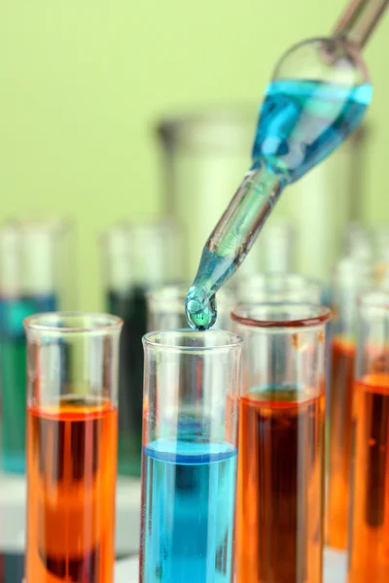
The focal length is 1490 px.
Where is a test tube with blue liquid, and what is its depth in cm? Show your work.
Pixel: (190, 456)
Edges: (186, 582), (194, 331)
Apparent size = √((194 - 186)² + (582 - 331)²) = 251 px
True size ≈ 4.0 cm
Depth = focal length × true size / apparent size = 1490 × 4.0 / 251 = 23.7 cm
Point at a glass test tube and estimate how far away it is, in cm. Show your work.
Pixel: (343, 392)
Edges: (335, 546), (349, 257)
Apparent size = √((349 - 335)² + (546 - 257)²) = 289 px
True size ≈ 6.1 cm
Depth = focal length × true size / apparent size = 1490 × 6.1 / 289 = 31.4 cm
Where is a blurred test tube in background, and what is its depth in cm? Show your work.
Pixel: (127, 300)
Edges: (123, 473), (143, 222)
Apparent size = √((143 - 123)² + (473 - 222)²) = 252 px
True size ≈ 6.6 cm
Depth = focal length × true size / apparent size = 1490 × 6.6 / 252 = 39.0 cm
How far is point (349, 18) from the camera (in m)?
0.274
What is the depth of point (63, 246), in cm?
41.0
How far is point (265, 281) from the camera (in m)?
0.313
